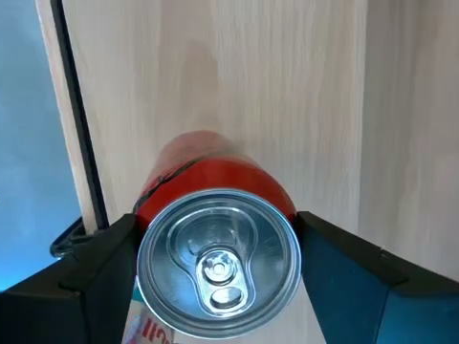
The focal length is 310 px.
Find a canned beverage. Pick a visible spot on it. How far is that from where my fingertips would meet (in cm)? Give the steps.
Where the fingertips would meet: at (217, 228), depth ≈ 11.0 cm
Canned beverage: at (219, 256), depth ≈ 9.4 cm
Ahead = object depth - fingertip depth = 9.4 - 11.0 = -1.6 cm
Right of the fingertips ≈ -0.1 cm
Down from the fingertips ≈ 0.6 cm
Straight-line distance = √(ahead² + right² + down²) = √((-1.6)² + (-0.1)² + 0.6²) = 1.7 cm
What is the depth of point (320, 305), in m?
0.09
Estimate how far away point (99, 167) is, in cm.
24.8
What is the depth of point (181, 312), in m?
0.10
